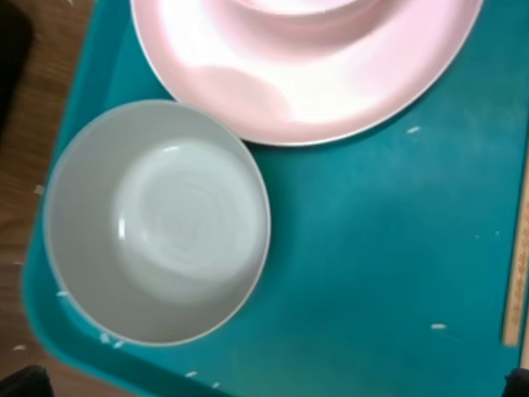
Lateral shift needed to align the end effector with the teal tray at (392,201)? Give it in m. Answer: right 0.062 m
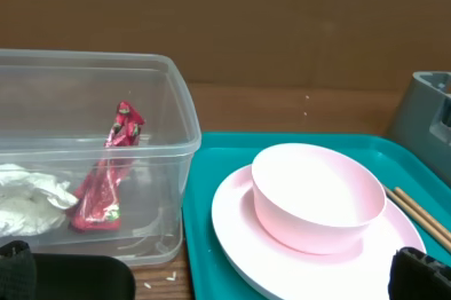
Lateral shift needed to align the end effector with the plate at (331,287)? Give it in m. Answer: right 0.092 m
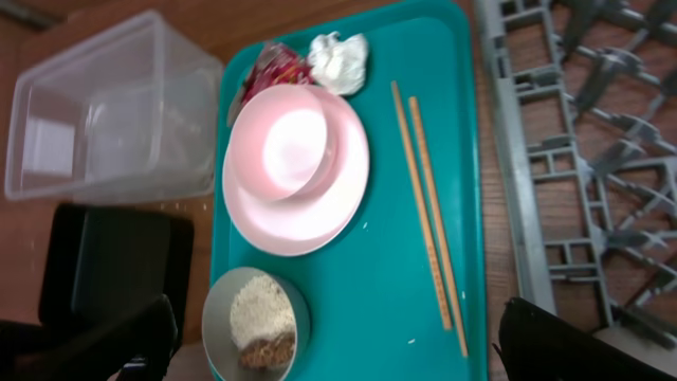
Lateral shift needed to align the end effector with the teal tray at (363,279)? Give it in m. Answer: right 0.027 m
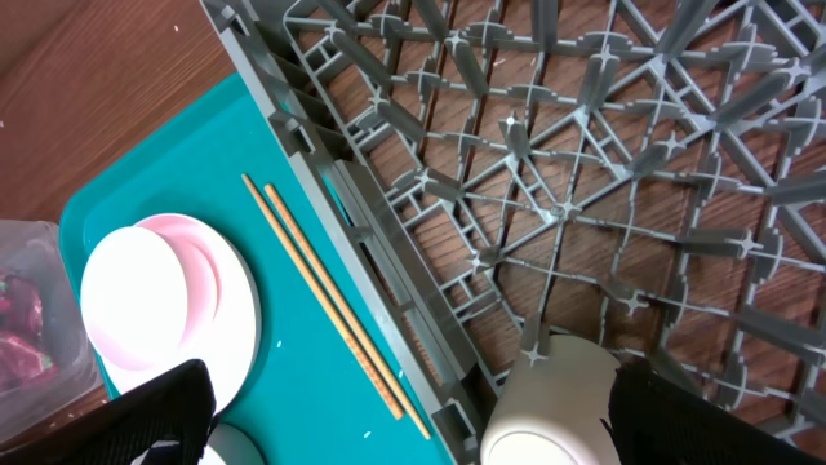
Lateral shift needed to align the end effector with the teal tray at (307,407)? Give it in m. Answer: left 0.086 m
